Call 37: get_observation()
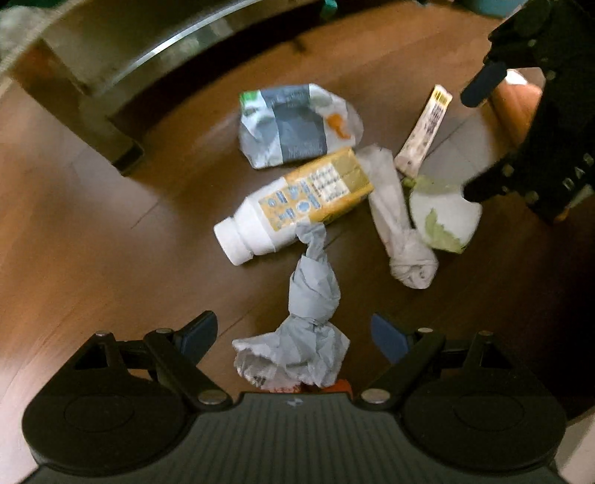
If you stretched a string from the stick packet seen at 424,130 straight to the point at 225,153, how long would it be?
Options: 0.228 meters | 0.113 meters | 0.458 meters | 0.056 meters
0.228 meters
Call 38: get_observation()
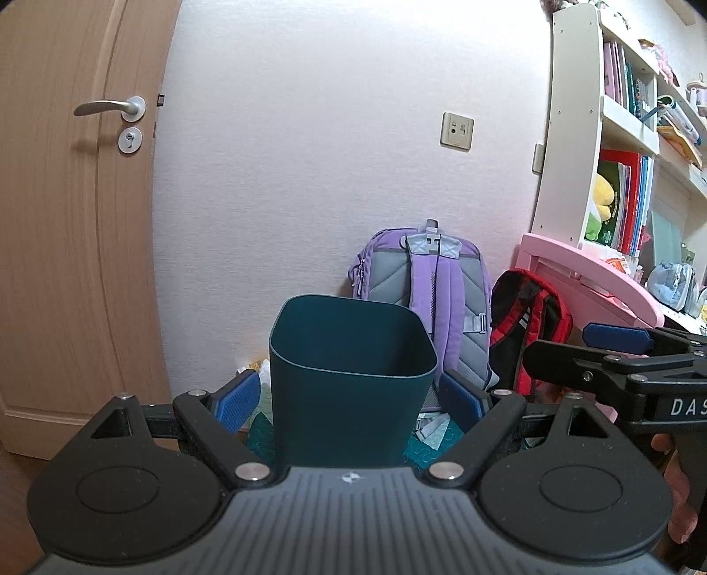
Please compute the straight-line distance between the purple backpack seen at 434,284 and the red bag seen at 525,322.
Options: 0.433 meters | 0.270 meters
0.270 meters
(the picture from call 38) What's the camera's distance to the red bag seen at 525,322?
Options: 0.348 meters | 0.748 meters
0.748 meters
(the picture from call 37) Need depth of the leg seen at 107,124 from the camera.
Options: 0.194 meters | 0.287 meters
0.194 meters
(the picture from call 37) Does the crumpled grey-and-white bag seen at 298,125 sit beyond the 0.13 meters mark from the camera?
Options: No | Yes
Yes
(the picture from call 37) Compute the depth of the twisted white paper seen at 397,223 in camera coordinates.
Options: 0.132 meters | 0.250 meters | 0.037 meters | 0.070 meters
0.250 meters
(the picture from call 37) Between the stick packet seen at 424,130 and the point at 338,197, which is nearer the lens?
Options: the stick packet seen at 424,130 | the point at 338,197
the point at 338,197
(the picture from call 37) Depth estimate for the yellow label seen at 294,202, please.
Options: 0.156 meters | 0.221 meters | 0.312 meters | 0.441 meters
0.221 meters
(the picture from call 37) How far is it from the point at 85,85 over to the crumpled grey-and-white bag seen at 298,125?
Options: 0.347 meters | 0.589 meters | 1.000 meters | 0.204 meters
0.204 meters
